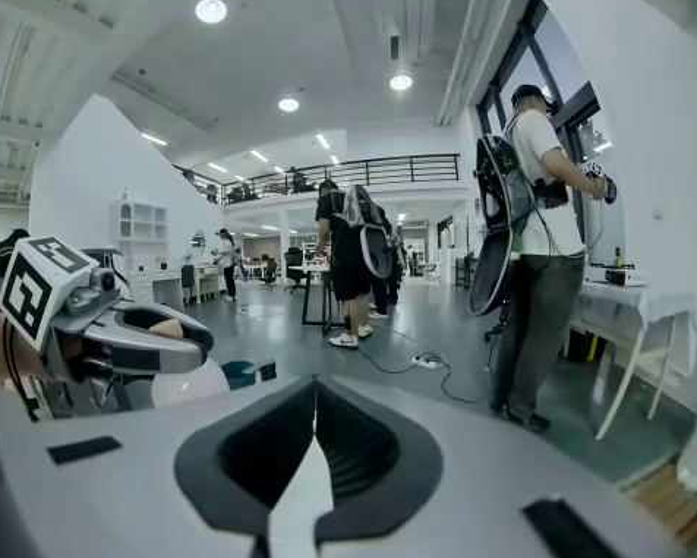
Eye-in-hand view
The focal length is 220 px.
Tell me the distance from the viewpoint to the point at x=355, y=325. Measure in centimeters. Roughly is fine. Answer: 226
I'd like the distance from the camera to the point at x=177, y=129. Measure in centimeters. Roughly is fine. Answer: 525
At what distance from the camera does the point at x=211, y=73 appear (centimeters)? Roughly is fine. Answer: 352
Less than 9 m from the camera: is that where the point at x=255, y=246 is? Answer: yep
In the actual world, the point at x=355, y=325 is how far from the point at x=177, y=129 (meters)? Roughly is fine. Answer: 8.58
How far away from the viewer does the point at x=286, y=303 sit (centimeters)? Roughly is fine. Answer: 418
